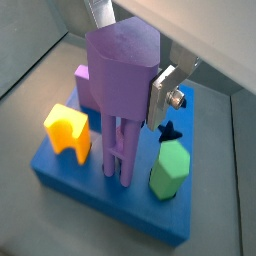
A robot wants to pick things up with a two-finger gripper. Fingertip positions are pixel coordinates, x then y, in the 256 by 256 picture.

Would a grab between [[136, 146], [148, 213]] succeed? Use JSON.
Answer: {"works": false, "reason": "slips"}

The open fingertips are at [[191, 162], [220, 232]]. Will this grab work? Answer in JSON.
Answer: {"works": false, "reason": "misses"}

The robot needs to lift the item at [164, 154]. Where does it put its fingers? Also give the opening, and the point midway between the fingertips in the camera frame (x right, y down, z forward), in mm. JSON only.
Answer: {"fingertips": [[147, 156], [187, 192]], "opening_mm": 62, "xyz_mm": [56, 46, 209]}

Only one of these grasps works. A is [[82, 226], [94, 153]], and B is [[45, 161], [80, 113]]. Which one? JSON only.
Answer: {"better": "B", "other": "finger_hits_object"}

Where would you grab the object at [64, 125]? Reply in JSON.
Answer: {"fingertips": [[44, 145], [95, 132]]}

